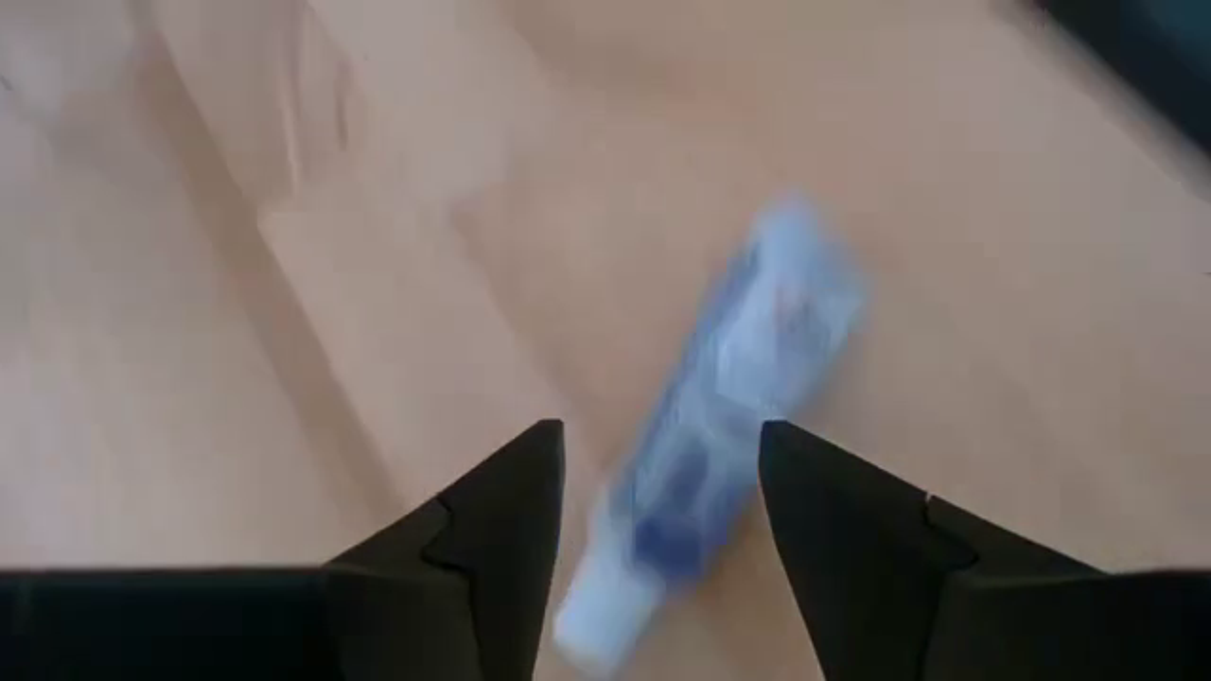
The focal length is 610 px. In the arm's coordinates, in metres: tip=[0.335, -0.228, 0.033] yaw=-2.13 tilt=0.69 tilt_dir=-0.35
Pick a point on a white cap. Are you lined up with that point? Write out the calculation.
White cap: pixel (615, 594)
Going straight down, the gripper lands at: (677, 470)
Gap right in the picture ~ -0.014 m
Gap up in the picture ~ -0.025 m
Picture right, in the arm's axes = (cos(yaw), sin(yaw)) = (cos(-2.13), sin(-2.13)) = (-0.531, -0.848)
Picture up, in the arm's axes = (-sin(yaw), cos(yaw)) = (0.848, -0.531)
Move = gap right * picture right + gap up * picture up = -0.014 * (-0.531, -0.848) + (-0.025) * (0.848, -0.531) = (-0.014, 0.025) m
Target = tip + move = (0.335, -0.228) + (-0.014, 0.025) = (0.321, -0.203) m
Distance to move = sqrt((-0.014)**2 + 0.025**2) = 0.029 m
Lined up (within 0.02 m)? 0.029 >= 0.02, so no
